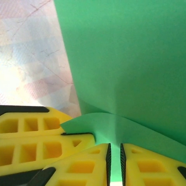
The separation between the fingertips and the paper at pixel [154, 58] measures 2.4 in.
